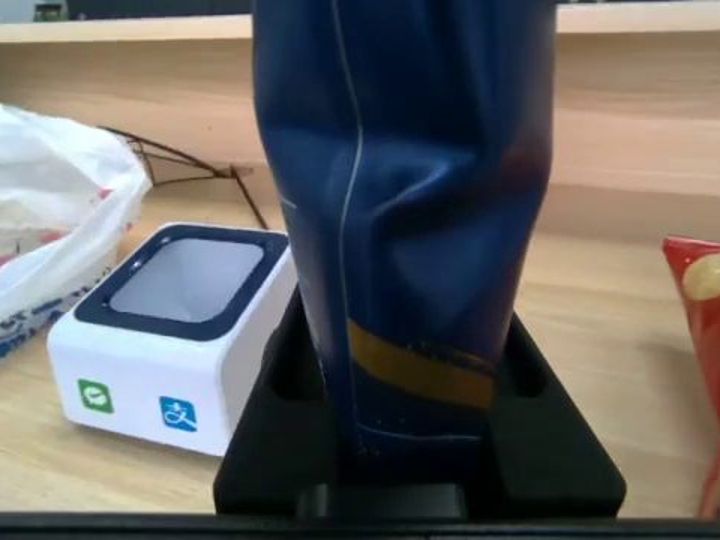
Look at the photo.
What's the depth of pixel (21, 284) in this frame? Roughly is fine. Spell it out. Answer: twenty-nine centimetres
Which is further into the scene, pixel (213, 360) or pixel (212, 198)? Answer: pixel (212, 198)
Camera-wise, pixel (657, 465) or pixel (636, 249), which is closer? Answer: pixel (657, 465)
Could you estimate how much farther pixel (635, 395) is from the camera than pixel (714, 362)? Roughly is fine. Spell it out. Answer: four centimetres
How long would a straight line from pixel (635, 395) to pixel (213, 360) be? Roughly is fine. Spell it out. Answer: twenty-two centimetres
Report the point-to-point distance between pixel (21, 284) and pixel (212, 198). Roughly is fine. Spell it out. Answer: twenty-six centimetres
